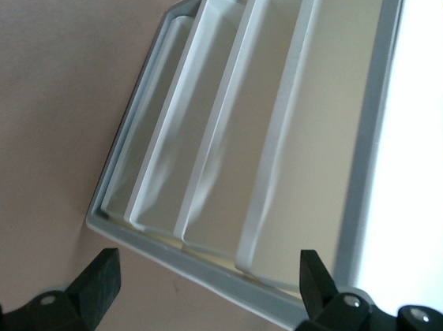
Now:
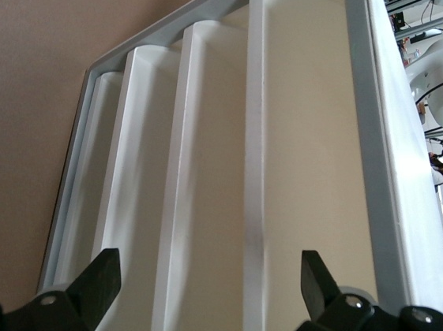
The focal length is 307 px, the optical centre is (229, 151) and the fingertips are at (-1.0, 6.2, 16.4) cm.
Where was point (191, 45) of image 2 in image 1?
[255, 0]
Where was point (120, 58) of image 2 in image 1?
[194, 4]
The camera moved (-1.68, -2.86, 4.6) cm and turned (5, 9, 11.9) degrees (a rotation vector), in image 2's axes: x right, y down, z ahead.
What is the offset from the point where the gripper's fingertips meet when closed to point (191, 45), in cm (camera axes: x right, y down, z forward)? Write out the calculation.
Match in image 1: (255, 0)
Lens distortion: small
Without the rotation = (255, 0) rotated by (-5, -9, -11.9) degrees = (179, 34)
Disparity in x = 179 - 191 = -12 px
Pixels from centre = 179 - 229 = -50 px
Depth = (focal length * move right - pixels from centre * move ahead) / disparity = (307 * (-1.68) - (-50) * 4.6) / (-12) = (-515.76 - (-230)) / (-12) = -285.76 / (-12) = 23.8 cm
Right of the camera = (x - centre x) * depth / focal length = (191 - 229) * 23.8 / 307 = -2.9 cm
Down from the camera = (y - centre y) * depth / focal length = (45 - 151) * 23.8 / 307 = -8.2 cm
Offset = (right, down, depth) - fingertips = (-2.9, -8.2, 23.8) - (-1.0, 6.2, 16.4) = (-1.9, -14.4, 7.4) cm
Would closing now pinch that exact spot? no
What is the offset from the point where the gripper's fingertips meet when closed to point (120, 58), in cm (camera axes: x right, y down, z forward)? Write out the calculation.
Match in image 1: (194, 4)
Lens distortion: small, but the point shifts too little to triangulate reliably
Depth ~ 30.3 cm
Right of the camera = (x - centre x) * depth / focal length = (120 - 229) * 30.3 / 307 = -10.8 cm
Down from the camera = (y - centre y) * depth / focal length = (58 - 151) * 30.3 / 307 = -9.2 cm
Offset = (right, down, depth) - fingertips = (-10.8, -9.2, 30.3) - (-1.0, 6.2, 16.4) = (-9.8, -15.4, 13.9) cm
Would closing now pinch that exact spot? no
